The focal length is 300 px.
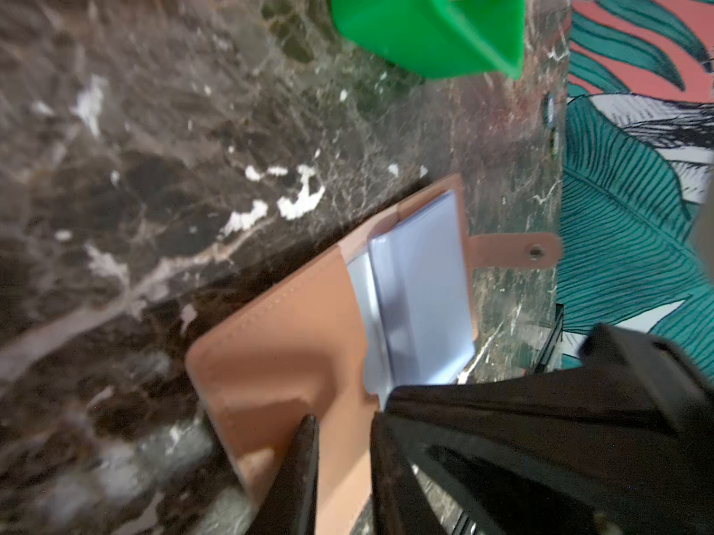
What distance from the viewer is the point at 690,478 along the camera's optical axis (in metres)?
0.077

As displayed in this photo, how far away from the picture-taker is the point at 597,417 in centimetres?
9.3

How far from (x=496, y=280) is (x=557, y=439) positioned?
0.659ft

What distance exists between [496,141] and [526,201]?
0.117 metres

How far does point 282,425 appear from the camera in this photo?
92mm

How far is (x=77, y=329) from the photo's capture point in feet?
0.194

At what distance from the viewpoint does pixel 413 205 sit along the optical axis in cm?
14.7

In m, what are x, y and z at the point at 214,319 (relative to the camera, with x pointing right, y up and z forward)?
(-0.039, -0.013, 0.081)

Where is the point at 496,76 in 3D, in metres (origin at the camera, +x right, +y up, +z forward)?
(0.108, 0.139, 0.235)

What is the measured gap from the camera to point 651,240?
1.705 ft

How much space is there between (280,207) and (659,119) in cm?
65.4

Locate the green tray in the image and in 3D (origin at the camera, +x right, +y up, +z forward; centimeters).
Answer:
[431, 37], at (2.6, 7.4, 10.3)

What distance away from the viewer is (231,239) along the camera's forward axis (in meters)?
0.083

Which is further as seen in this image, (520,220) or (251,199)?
(520,220)

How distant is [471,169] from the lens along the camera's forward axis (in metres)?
0.212

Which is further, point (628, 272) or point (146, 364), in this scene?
point (628, 272)

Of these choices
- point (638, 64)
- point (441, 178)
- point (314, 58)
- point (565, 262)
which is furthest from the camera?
point (565, 262)

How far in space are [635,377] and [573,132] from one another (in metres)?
0.595
